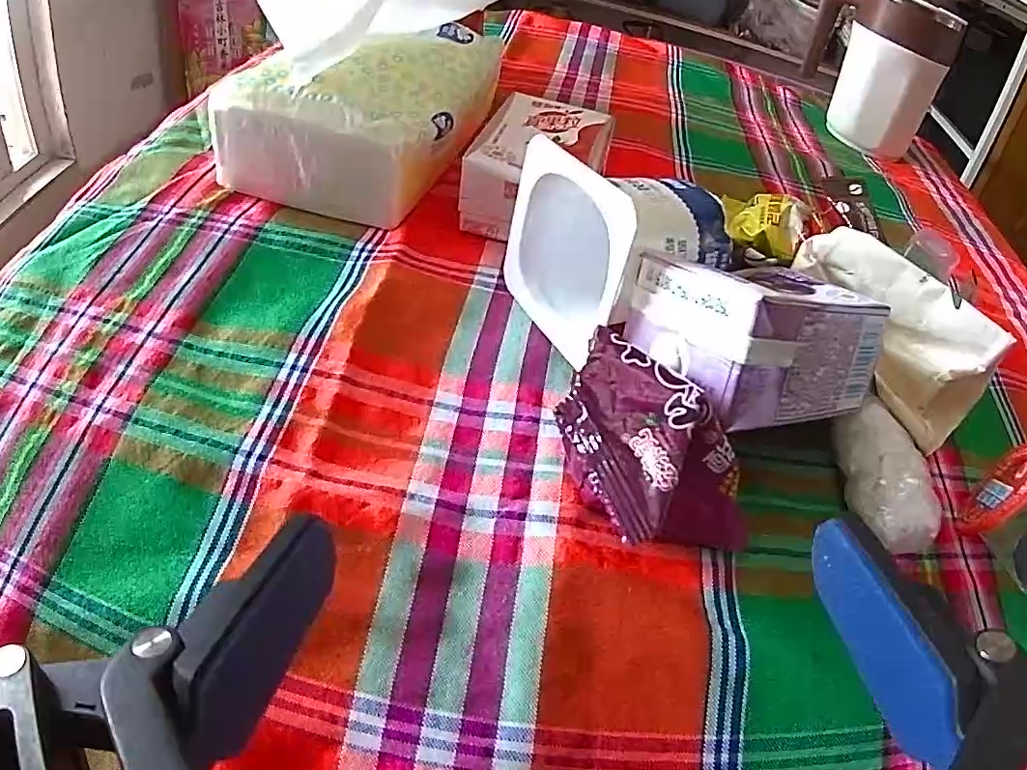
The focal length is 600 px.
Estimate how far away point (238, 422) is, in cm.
15.8
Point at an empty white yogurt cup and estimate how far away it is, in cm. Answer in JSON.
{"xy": [581, 244], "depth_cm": 18.6}
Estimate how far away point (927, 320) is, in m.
0.195
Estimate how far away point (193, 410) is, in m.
0.156
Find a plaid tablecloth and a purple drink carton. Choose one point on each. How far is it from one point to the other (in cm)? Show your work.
Plaid tablecloth: pixel (291, 380), depth ≈ 17.2 cm
Purple drink carton: pixel (764, 341), depth ≈ 14.3 cm
Difference across the image ≈ 13.7 cm
Depth difference = 17.2 - 14.3 = 2.9 cm
Distance = sqrt(difference across the image^2 + depth difference^2) = sqrt(13.7^2 + 2.9^2) = 14.0 cm
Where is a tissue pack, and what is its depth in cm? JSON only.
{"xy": [358, 119], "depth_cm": 20.4}
